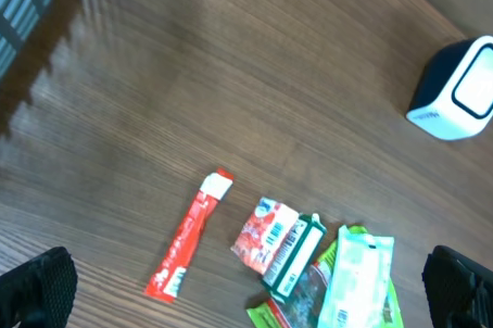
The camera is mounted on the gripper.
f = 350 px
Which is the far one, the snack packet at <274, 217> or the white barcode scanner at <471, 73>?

The white barcode scanner

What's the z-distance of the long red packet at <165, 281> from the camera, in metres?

Approximately 0.374m

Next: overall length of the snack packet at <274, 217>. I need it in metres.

Approximately 0.073m

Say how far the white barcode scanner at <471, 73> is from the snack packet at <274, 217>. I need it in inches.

Approximately 12.1in

